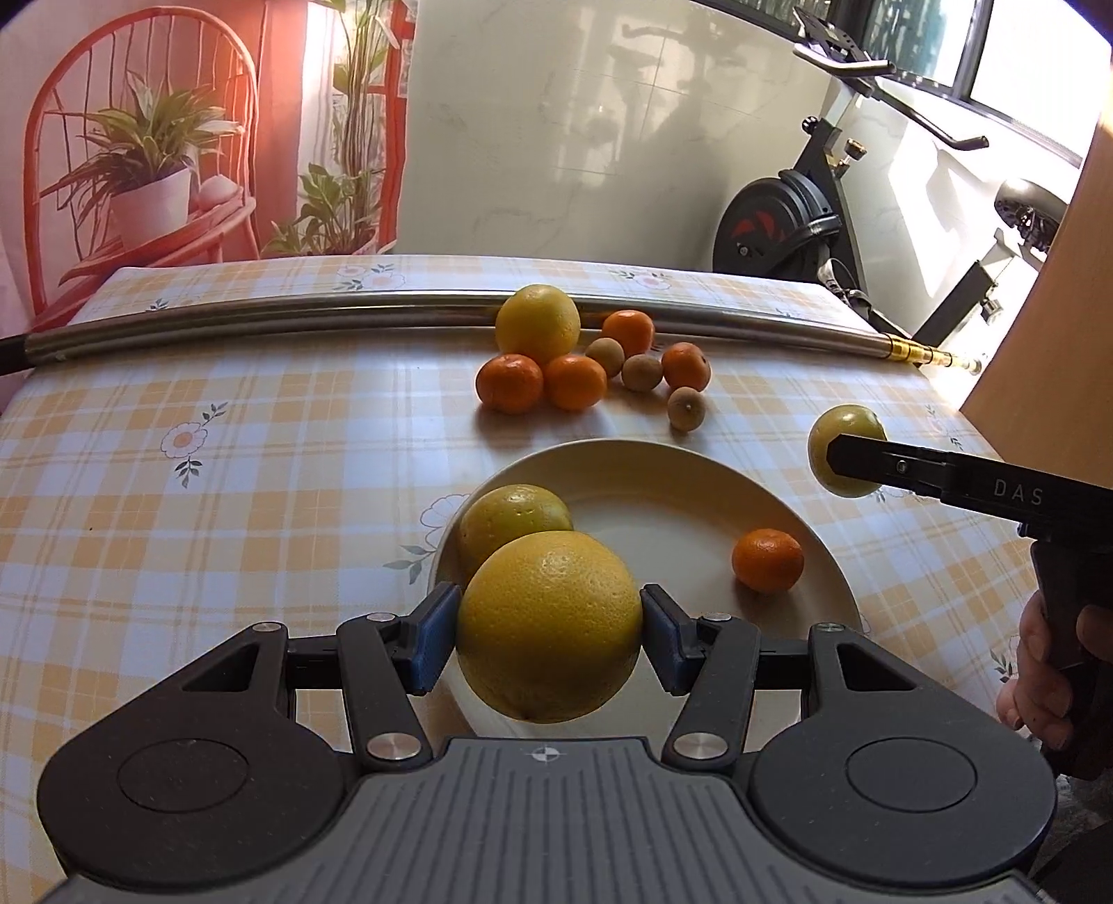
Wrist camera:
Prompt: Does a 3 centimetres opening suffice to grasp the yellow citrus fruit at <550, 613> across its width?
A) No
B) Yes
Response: A

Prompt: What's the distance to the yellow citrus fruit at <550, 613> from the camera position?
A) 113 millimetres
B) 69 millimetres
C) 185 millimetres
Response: A

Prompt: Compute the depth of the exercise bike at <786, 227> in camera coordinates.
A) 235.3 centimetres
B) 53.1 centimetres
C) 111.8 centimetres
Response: C

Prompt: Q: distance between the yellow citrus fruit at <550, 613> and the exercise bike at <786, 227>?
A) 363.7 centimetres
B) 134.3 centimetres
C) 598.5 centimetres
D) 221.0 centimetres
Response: B

